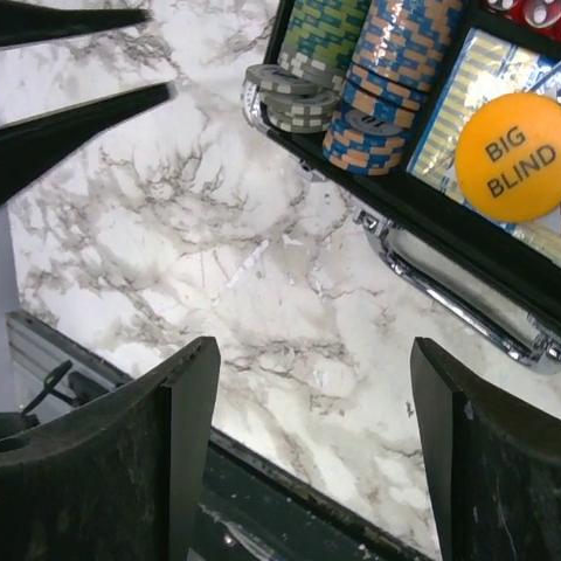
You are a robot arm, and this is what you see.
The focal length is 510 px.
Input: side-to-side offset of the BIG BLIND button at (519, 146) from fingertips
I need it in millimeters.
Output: Right by 75 mm.
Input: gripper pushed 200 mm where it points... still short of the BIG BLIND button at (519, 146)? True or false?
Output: False.
